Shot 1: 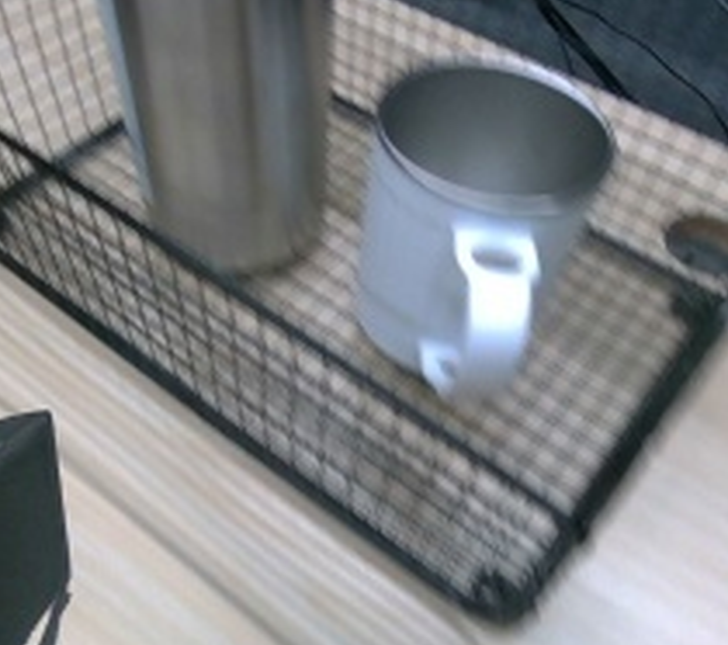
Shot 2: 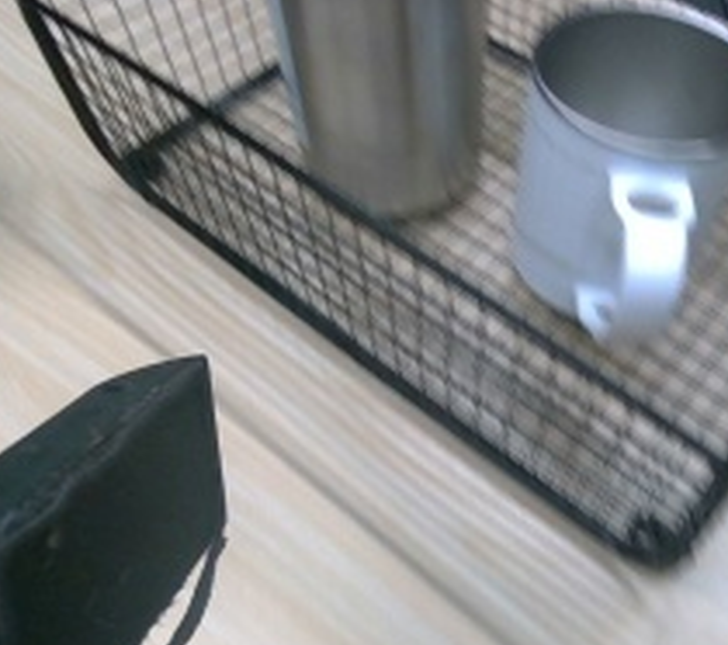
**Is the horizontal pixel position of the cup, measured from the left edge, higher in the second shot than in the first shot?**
yes

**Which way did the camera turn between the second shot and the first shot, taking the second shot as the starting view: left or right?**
right

